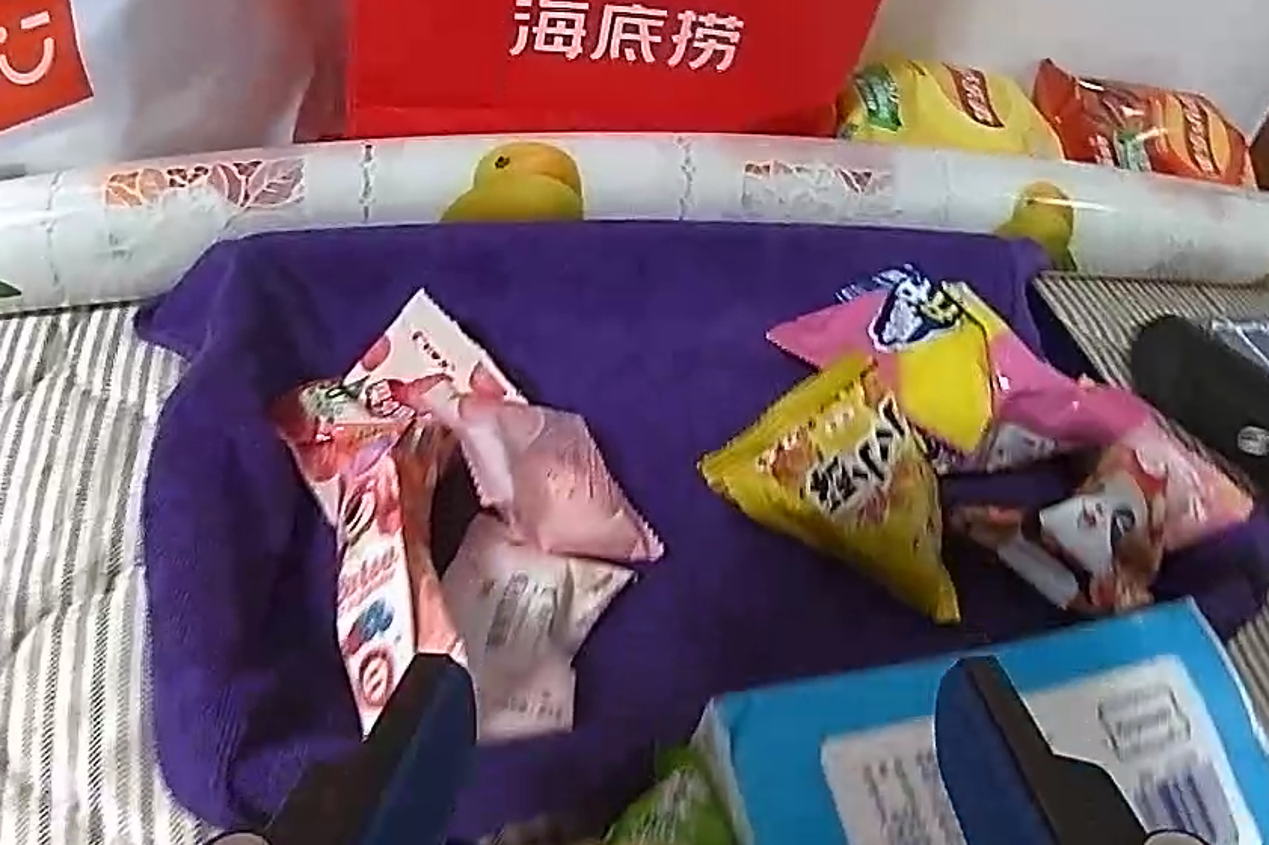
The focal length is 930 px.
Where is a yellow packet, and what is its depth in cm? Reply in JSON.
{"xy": [835, 467], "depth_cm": 27.9}
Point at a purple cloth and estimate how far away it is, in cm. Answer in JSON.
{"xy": [632, 331], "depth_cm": 35.4}
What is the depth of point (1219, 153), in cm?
54.8
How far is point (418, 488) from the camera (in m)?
0.237
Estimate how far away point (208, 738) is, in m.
0.178
